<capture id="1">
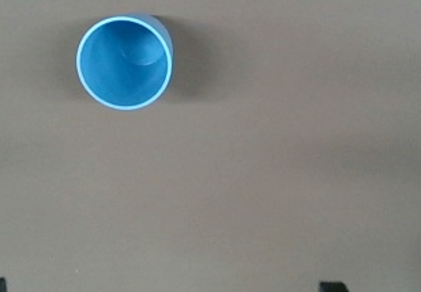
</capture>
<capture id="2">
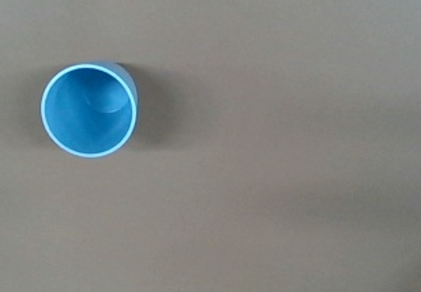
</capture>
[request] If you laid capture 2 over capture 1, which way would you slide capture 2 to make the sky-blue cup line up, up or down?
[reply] up
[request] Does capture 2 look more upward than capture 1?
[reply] yes
